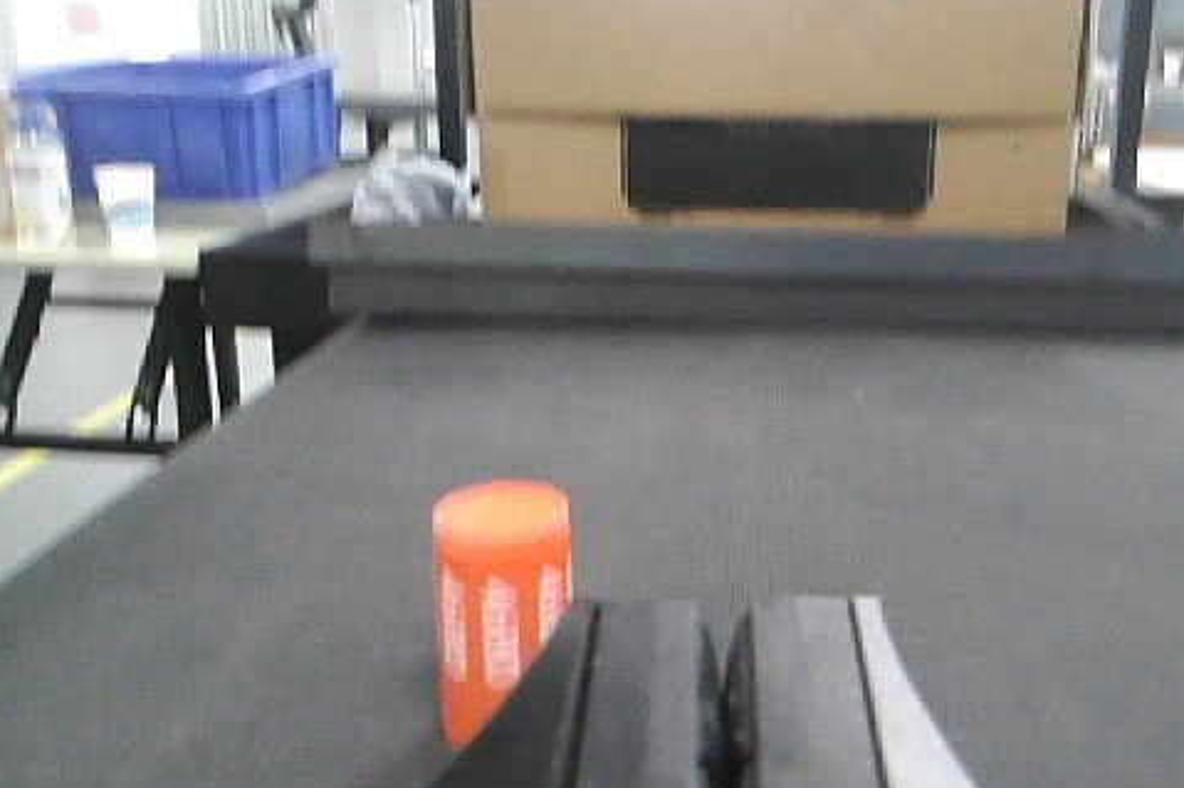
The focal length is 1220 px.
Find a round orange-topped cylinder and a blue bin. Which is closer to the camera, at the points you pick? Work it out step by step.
Round orange-topped cylinder: at (500, 532), depth ≈ 39.5 cm
Blue bin: at (231, 127), depth ≈ 140.6 cm
Depths: 39.5 < 140.6
Closer: round orange-topped cylinder
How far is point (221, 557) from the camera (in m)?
0.560
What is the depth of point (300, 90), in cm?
157.3
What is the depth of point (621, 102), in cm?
90.4
